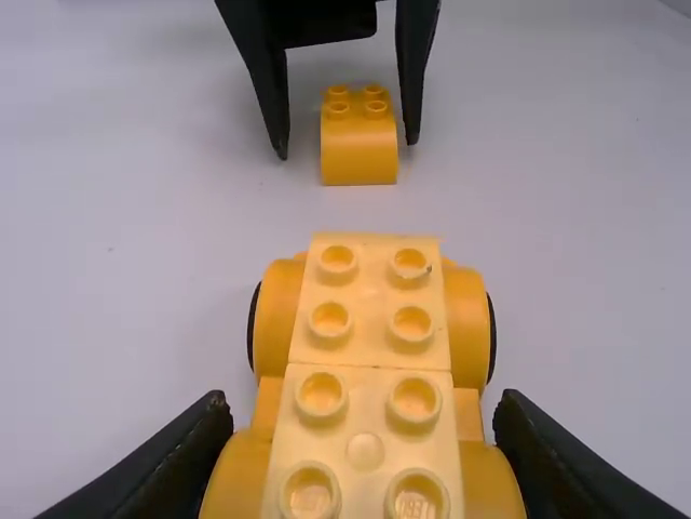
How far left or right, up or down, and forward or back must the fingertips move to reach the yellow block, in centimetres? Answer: Head 0.1 centimeters to the right, 3.7 centimeters up and 10.7 centimeters forward.
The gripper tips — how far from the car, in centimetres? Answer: Estimated at 2.5 centimeters.
